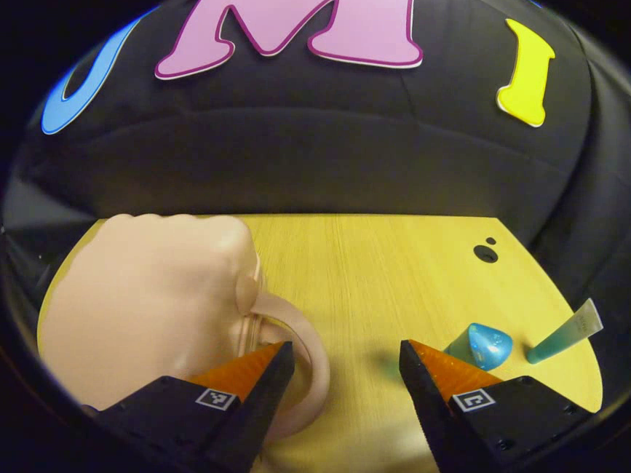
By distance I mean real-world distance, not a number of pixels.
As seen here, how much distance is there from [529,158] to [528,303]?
33.2 cm

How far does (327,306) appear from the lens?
0.978 feet

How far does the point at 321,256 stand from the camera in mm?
377

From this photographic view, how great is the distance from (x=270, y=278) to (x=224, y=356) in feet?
0.678

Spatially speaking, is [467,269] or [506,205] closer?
[467,269]

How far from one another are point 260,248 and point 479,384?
0.374m

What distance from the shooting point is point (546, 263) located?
432 millimetres

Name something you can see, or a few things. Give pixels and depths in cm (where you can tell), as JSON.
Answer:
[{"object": "pale pink suitcase", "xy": [145, 308]}, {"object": "wooden table", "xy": [386, 264], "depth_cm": 35.8}, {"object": "small teal bottle", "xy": [479, 346], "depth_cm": 10.4}, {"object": "teal tube", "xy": [564, 331]}]

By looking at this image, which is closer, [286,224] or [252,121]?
[252,121]

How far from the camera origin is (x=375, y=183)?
38.3 centimetres

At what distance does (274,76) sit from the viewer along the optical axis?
0.745ft

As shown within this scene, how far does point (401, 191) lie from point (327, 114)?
210 mm

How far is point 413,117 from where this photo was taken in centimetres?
27.7

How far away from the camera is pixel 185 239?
0.177 m

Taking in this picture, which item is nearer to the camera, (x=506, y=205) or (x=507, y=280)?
(x=507, y=280)

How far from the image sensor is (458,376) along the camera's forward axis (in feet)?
0.247

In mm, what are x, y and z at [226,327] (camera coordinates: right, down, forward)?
(-69, 76, 154)

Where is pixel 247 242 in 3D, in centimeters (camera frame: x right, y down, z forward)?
(-6.3, 0.6, 20.7)
